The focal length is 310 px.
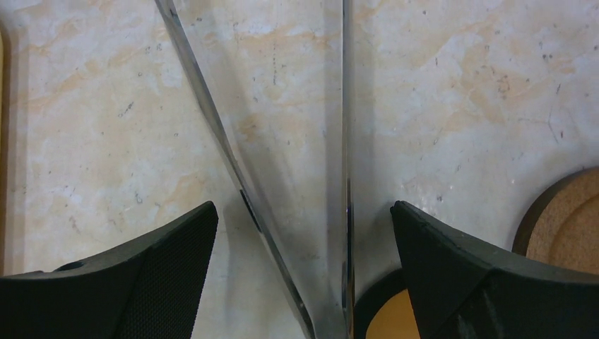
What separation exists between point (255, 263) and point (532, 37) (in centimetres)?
18.7

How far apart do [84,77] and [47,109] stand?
2.8 centimetres

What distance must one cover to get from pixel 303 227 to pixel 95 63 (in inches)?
6.11

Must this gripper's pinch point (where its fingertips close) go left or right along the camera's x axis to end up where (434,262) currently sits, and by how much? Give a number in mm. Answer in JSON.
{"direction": "right", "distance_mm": 44}

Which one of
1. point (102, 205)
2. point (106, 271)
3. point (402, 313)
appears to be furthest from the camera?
point (102, 205)

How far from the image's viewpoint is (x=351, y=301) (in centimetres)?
14.9

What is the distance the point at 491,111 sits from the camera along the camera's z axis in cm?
15.5

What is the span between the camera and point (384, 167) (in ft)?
0.51

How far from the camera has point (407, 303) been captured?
0.476 feet

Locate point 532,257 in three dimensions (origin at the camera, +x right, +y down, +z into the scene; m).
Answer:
(0.102, 0.039, 0.135)

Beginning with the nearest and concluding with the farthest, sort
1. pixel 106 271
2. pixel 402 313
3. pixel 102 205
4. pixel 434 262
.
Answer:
pixel 106 271 → pixel 434 262 → pixel 402 313 → pixel 102 205

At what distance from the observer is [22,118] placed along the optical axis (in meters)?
0.18

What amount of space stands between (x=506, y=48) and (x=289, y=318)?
17.9cm

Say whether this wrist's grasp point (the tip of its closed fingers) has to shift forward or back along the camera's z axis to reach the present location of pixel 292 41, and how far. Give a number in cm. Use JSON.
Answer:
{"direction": "forward", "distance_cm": 2.0}

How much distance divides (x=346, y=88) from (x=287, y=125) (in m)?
0.04

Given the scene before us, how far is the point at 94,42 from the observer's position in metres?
0.18

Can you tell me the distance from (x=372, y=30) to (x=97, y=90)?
0.529 feet

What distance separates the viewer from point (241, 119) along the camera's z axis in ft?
0.55

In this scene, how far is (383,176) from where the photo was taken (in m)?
0.16

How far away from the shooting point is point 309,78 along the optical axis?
0.17 meters

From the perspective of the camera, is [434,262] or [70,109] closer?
[434,262]

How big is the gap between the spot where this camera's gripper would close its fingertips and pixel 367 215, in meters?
0.03

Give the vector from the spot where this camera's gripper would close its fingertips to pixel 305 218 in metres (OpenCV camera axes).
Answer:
(0.001, 0.006, 0.007)

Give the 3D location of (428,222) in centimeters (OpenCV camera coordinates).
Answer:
(4.6, 2.0, 11.3)

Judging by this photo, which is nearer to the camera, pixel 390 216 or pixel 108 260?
pixel 108 260

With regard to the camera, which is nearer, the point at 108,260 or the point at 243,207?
the point at 108,260

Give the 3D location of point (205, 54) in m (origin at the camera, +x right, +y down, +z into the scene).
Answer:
(-0.056, -0.066, 0.173)
